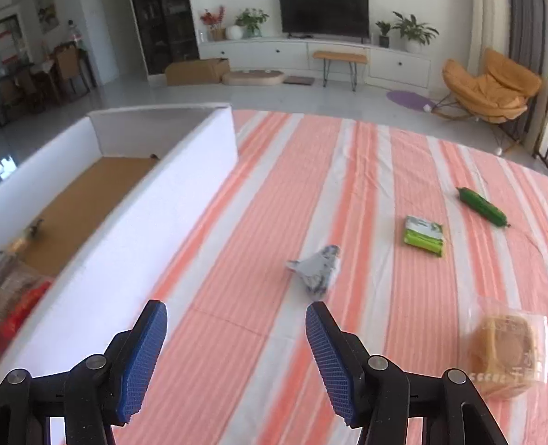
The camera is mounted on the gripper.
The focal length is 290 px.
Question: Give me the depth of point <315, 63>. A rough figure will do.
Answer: 2424 mm

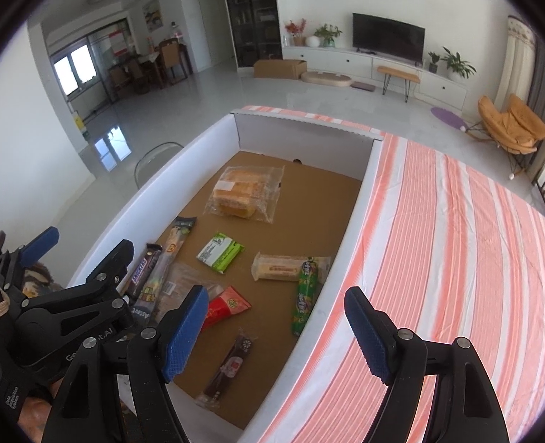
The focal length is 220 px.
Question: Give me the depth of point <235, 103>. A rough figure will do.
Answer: 2065 mm

